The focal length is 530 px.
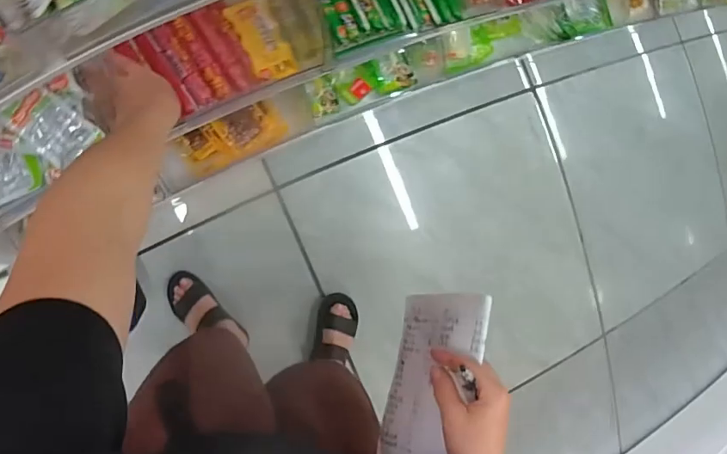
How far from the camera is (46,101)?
0.511 m

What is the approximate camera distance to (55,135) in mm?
530

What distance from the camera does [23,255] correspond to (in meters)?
0.248

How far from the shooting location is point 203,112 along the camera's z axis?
603mm

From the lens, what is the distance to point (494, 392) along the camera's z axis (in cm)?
46.0

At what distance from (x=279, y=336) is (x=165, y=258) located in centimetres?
33.2

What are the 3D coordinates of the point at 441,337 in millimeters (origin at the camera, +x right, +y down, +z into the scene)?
(80, 109, 524)

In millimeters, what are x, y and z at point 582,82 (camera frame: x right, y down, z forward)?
(651, -443, 1435)

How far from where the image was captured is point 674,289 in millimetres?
1470

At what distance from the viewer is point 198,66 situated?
59.5 cm

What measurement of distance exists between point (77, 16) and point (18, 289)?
0.177 metres

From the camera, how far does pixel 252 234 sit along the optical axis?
1.230 metres

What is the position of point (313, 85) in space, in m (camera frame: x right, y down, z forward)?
(-0.080, -0.245, 0.889)

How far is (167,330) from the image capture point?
1112 mm
